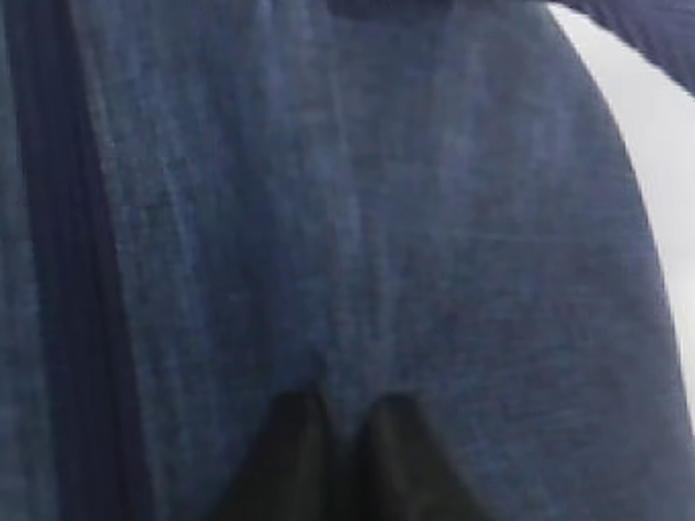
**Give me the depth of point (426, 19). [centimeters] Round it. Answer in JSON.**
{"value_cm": 13}

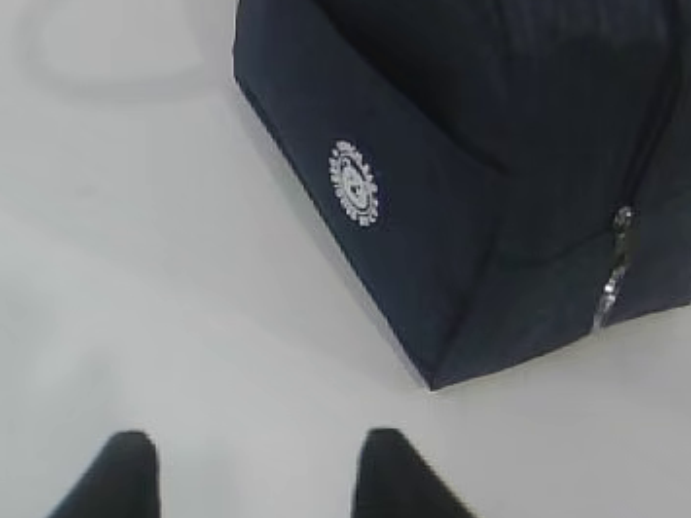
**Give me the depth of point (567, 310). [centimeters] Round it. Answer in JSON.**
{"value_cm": 38}

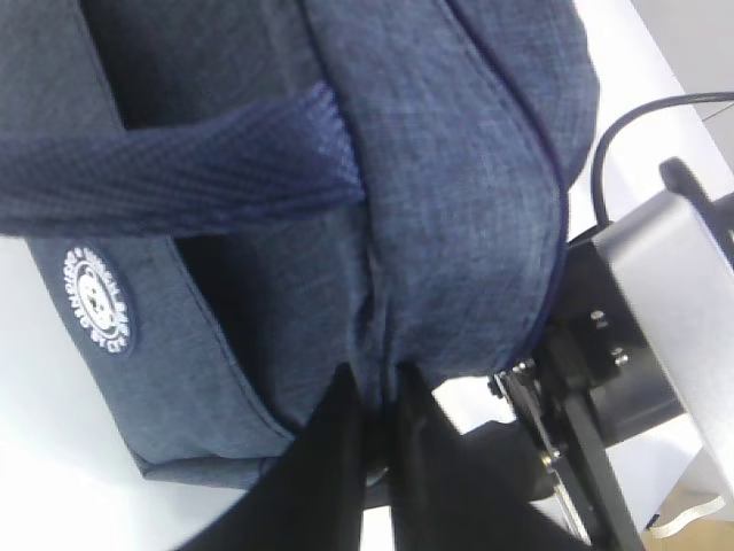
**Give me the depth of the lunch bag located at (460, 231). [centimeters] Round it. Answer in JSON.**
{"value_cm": 9}

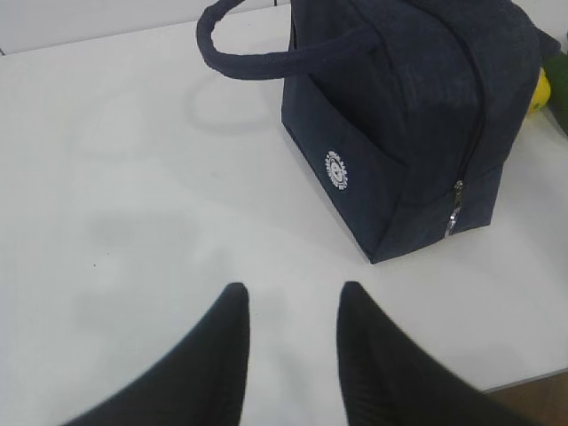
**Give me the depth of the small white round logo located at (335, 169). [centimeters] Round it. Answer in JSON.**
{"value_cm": 39}

